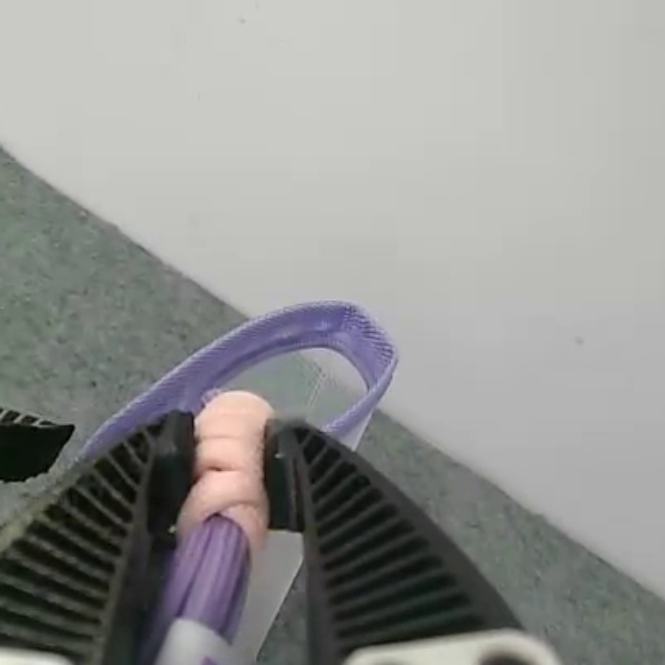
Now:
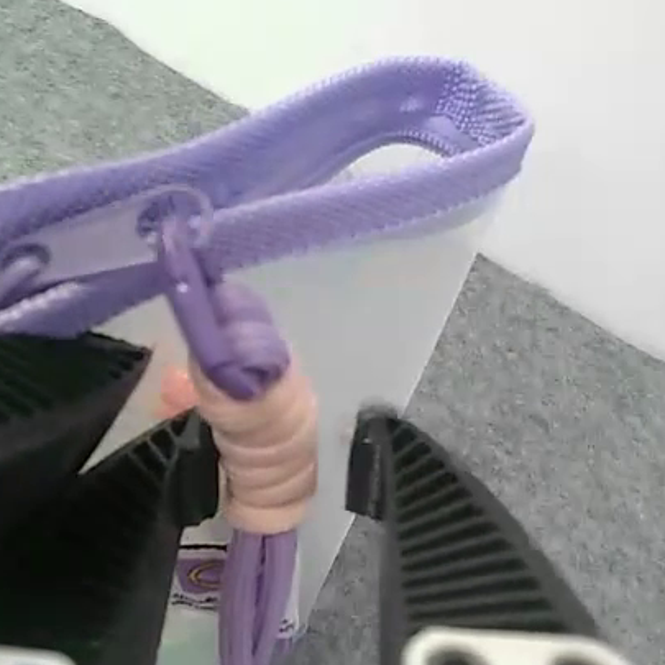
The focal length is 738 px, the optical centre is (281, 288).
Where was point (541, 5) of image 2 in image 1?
[360, 175]
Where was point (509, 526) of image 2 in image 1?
on the gripper
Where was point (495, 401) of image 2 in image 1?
hidden
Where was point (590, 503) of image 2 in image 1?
hidden
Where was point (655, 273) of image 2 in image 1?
[456, 392]
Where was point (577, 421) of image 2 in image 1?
hidden
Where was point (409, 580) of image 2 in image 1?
on the gripper
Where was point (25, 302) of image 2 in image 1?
moved
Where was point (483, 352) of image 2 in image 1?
hidden
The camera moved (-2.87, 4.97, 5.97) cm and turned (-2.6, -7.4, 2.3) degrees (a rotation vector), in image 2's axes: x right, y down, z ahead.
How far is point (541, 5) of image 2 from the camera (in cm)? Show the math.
Match in image 1: (360, 175)
Lens distortion: small
Without the rotation = (360, 175) rotated by (2.6, 7.4, -2.3) degrees = (454, 132)
Parallax in y = 132 - 5 = 127 px
Pixels from centre = 132 - 288 = -156 px
Depth = (focal length · move down - pixels from centre · move ahead) / parallax = (738 · 4.97 - (-156) · 5.97) / 127 = (3667.86 - (-931.32)) / 127 = 4599.18 / 127 = 36.2 cm
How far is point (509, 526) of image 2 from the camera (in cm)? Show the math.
Match in image 1: it moves with the camera, so can't triangulate
Estimated depth ≈ 10.0 cm
